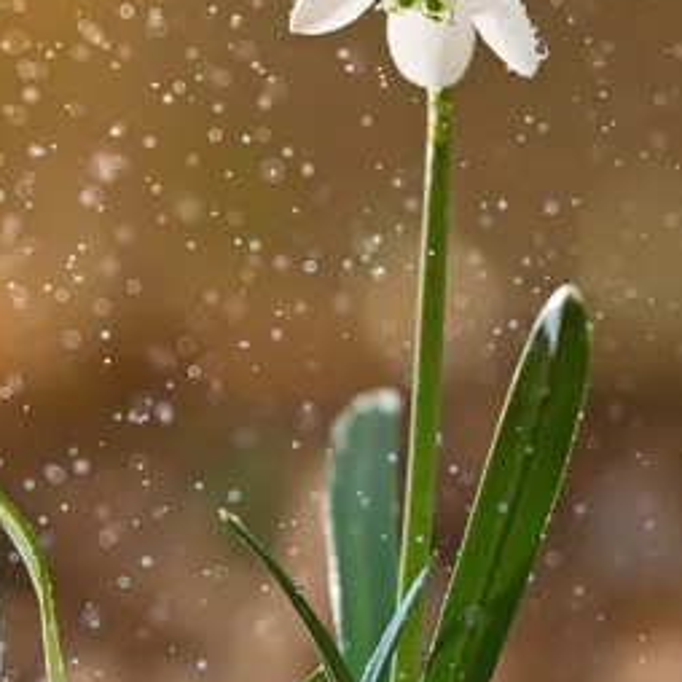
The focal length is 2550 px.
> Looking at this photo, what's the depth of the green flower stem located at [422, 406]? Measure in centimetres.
The depth of the green flower stem located at [422, 406] is 34 centimetres.
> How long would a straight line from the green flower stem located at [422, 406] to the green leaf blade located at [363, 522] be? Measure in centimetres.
The distance of the green flower stem located at [422, 406] from the green leaf blade located at [363, 522] is about 7 centimetres.
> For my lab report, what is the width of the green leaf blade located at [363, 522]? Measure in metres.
The estimated width of the green leaf blade located at [363, 522] is 0.01 metres.
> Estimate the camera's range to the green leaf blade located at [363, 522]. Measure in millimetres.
Measured from the camera, the green leaf blade located at [363, 522] is 408 millimetres away.
